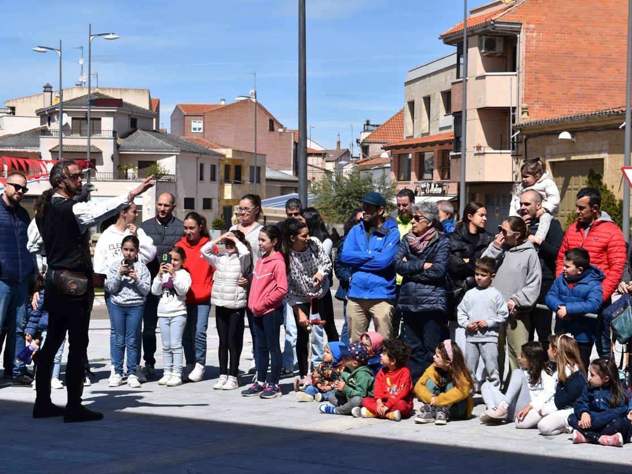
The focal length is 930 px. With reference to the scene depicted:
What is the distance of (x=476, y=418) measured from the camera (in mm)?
8412

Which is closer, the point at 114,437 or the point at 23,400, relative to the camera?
the point at 114,437

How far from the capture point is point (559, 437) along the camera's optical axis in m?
7.65

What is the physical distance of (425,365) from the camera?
30.9 feet

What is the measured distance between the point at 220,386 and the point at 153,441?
2.71 metres

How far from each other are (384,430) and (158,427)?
1927 millimetres

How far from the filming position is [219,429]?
25.8 ft

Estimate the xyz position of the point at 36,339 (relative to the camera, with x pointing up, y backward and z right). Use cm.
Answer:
(-114, -1028, -310)

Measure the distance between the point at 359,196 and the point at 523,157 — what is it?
58.1 feet

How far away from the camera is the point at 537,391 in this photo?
8204 millimetres

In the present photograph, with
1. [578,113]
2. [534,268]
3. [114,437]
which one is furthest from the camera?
[578,113]

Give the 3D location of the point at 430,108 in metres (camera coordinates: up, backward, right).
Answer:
(7.26, -52.37, 6.47)

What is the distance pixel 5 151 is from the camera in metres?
75.6

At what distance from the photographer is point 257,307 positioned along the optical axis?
9.55 m

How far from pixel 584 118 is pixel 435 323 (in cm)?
2577

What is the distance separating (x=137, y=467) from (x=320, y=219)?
16.5ft

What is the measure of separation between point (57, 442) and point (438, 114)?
45.4 m

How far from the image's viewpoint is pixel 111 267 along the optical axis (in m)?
10.1

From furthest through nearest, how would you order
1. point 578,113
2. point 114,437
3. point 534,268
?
point 578,113 > point 534,268 > point 114,437

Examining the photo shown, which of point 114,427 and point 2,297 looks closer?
point 114,427

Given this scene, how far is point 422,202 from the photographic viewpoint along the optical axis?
375 inches

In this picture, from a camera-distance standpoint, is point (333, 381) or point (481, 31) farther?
point (481, 31)

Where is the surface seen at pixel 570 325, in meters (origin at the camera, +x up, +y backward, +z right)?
(-0.83, -8.66, 2.37)
